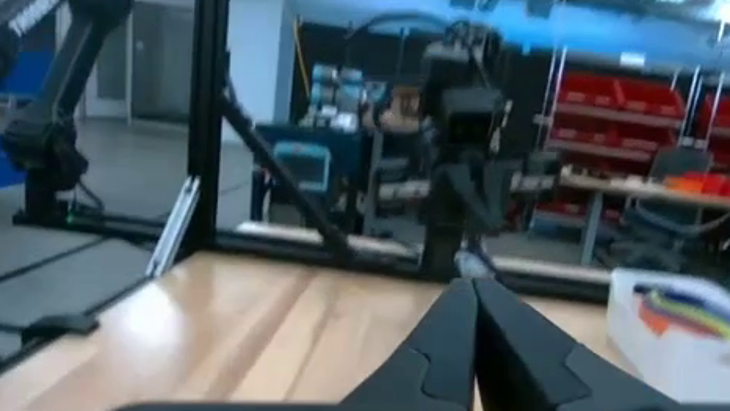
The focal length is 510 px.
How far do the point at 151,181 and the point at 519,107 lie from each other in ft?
8.929

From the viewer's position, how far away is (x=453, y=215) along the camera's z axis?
45.1cm

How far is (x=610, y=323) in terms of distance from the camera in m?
0.592

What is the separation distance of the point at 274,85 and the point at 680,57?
362.7cm

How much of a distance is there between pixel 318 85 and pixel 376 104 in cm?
35.1

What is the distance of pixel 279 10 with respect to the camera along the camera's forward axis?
15.850ft

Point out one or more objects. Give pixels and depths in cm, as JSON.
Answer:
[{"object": "basket", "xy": [704, 338], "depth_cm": 43.5}]

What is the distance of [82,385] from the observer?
0.426m

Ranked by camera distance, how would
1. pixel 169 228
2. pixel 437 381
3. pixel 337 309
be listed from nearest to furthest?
pixel 437 381 → pixel 337 309 → pixel 169 228

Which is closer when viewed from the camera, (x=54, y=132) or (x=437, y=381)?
(x=437, y=381)

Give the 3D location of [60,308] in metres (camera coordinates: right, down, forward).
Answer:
(-0.307, 0.104, 0.548)

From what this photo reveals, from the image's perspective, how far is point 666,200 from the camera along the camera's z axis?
298.8 centimetres

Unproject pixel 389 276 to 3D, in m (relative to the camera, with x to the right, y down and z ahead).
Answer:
(0.037, 0.102, 0.732)

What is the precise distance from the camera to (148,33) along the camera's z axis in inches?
189.91

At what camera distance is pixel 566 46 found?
163.93 inches

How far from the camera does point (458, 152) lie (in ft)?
1.516

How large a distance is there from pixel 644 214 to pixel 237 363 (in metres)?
3.544

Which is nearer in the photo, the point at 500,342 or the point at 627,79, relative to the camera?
the point at 500,342
